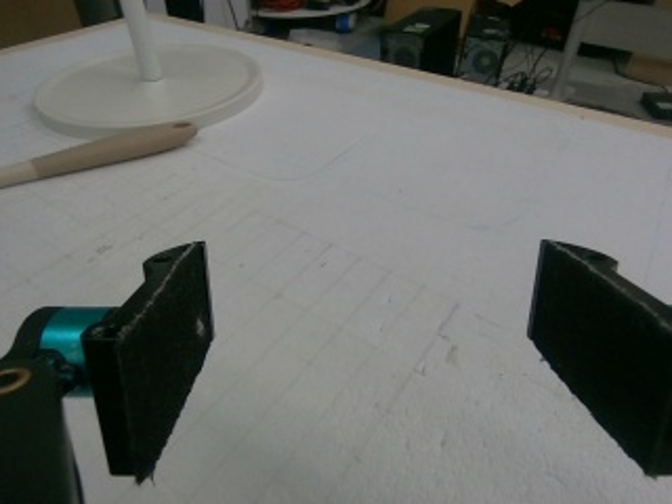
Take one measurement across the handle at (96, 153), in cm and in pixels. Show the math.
Physical size ≈ 11.4 cm
Edge pixels: (36, 168), (197, 128)
Apparent size = sqrt((197 - 36)^2 + (168 - 128)^2) = 166 px
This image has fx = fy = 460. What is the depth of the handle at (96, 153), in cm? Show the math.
Depth = focal length * physical size / apparent size = 460 * 11.4 / 166 = 31.6 cm
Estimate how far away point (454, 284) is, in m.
0.236
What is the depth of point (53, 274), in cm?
24.6
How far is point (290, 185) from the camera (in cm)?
30.8
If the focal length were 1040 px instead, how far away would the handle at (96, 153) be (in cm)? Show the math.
Depth = focal length * physical size / apparent size = 1040 * 11.4 / 166 = 71.4 cm
